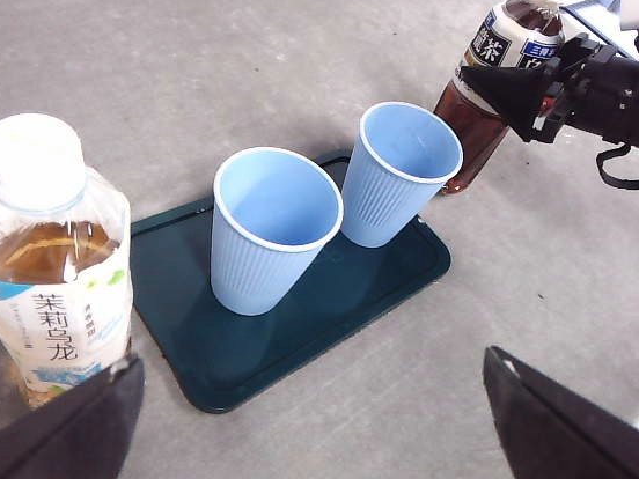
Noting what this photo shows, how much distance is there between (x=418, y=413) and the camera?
39.5cm

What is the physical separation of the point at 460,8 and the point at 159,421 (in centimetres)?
72.0

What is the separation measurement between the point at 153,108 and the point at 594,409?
476 millimetres

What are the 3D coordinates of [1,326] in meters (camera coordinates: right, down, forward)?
(-0.137, 0.038, 0.227)

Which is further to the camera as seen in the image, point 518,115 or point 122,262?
point 518,115

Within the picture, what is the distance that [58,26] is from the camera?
519 mm

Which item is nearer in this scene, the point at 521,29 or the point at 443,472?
the point at 443,472

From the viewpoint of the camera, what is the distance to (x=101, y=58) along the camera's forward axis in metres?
0.51

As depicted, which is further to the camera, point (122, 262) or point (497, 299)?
point (497, 299)

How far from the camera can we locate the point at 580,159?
2.145 feet

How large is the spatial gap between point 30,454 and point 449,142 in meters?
0.38

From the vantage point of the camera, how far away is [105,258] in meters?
0.21

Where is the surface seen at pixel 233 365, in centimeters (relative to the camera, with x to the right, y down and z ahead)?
(-6.1, 8.9, 37.0)

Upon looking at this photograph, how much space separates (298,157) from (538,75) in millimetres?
201

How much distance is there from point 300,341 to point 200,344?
0.07 metres

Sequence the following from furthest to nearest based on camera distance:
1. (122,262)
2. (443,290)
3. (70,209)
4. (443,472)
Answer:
(443,290) → (443,472) → (122,262) → (70,209)

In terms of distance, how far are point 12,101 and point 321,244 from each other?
320 millimetres

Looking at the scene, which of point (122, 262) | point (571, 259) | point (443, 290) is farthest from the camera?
point (571, 259)

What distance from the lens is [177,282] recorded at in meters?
0.39

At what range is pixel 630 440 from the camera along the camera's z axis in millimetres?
81

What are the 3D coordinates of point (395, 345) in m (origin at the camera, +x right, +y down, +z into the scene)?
(0.061, 0.085, 0.423)

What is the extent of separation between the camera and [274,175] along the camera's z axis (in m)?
0.36

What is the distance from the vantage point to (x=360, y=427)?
1.232ft
